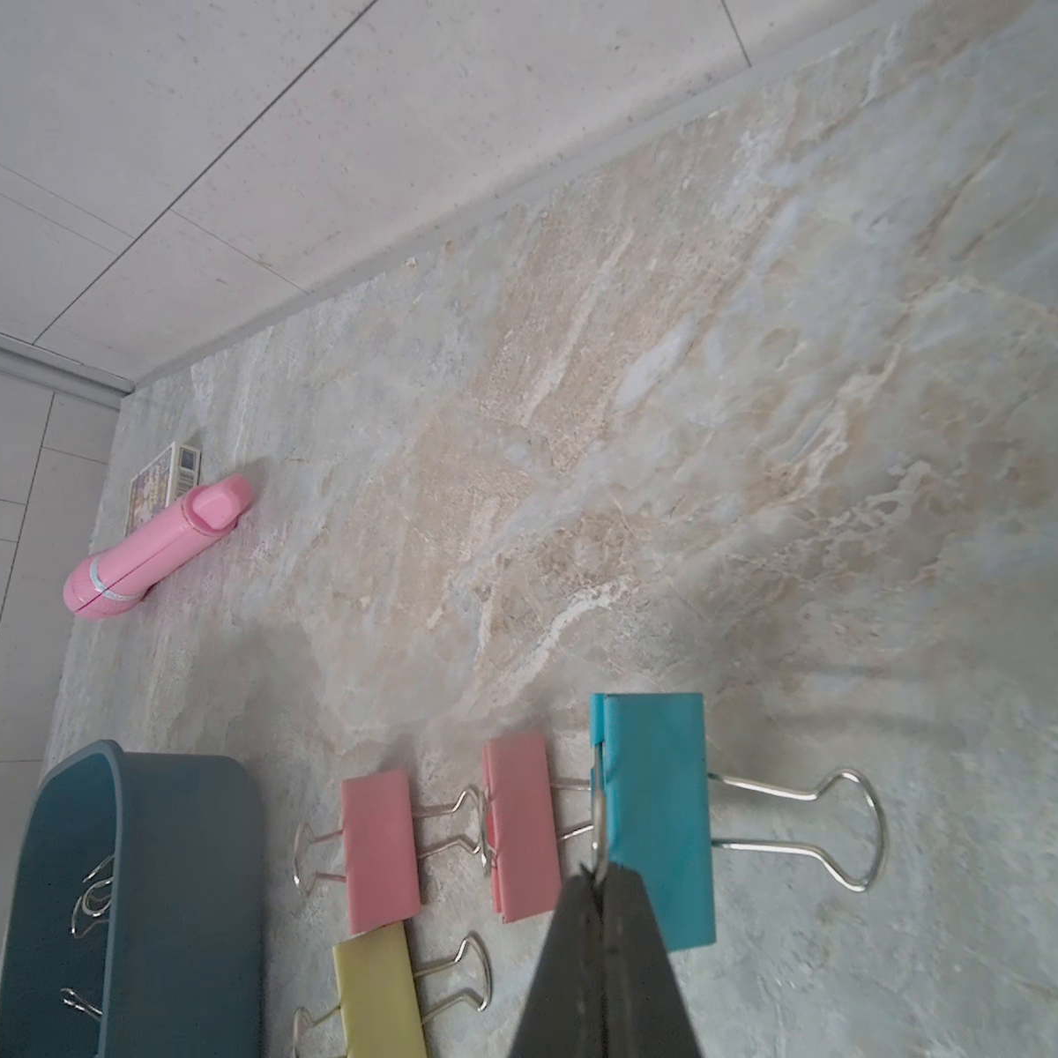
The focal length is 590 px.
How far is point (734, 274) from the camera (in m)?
0.188
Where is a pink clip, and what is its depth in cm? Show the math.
Location: (514, 758)
Edge pixels: (489, 829), (554, 824)
Size in pixels = √((554 - 489)² + (829 - 824)²) = 65 px
True size ≈ 2.0 cm
Depth = focal length · true size / size in pixels = 590 · 2.0 / 65 = 18.2 cm
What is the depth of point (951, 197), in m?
0.153
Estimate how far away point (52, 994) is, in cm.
31.9
